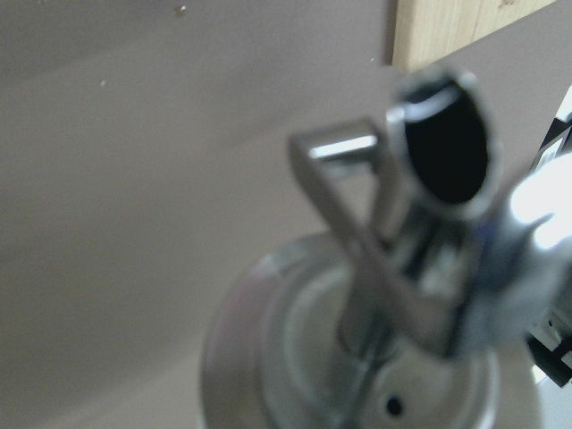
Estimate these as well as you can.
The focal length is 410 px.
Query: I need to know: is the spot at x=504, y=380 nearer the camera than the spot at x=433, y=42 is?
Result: yes
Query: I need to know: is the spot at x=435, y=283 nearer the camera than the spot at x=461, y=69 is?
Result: yes
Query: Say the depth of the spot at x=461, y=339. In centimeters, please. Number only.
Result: 13.4
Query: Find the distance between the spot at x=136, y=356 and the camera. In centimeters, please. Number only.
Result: 36.2
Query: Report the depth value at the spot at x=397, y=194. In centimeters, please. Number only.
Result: 12.2
